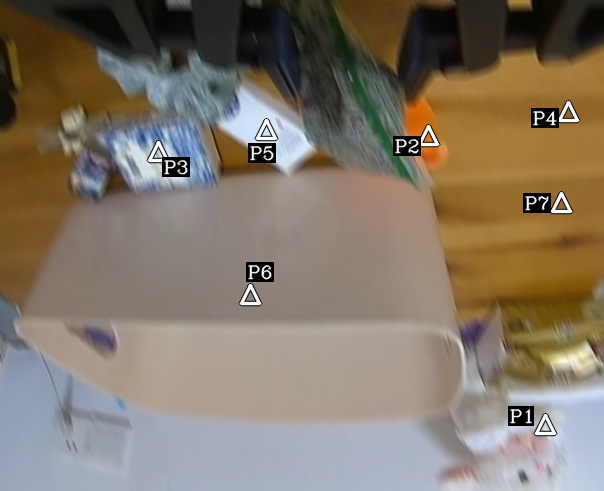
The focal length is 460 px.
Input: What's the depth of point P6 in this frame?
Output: 22.1 cm
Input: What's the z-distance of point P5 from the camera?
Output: 24.8 cm
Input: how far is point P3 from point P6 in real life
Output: 10.6 cm
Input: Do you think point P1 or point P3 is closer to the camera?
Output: point P3
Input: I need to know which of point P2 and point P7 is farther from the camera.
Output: point P7
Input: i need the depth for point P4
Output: 23.3 cm
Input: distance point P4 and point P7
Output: 9.0 cm
